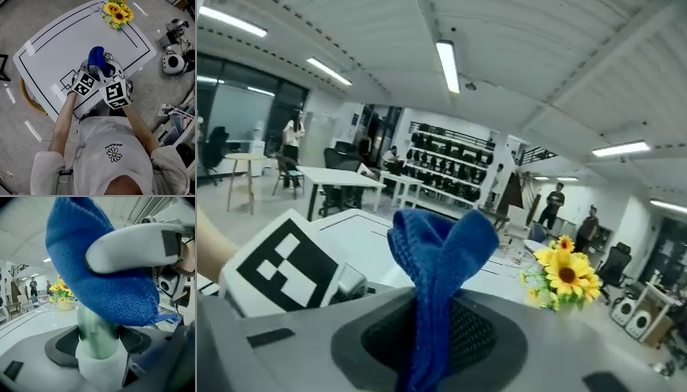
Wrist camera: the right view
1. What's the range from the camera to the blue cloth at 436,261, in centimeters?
9.2 centimeters or so.
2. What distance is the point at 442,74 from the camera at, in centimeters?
Looks like 243.4 centimeters.
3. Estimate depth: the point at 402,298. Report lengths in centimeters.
I'd estimate 7.5 centimeters.
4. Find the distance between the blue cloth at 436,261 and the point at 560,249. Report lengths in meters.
It comes to 0.284 meters.
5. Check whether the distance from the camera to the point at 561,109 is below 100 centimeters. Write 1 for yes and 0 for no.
0
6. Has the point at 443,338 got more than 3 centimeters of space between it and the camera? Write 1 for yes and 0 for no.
1
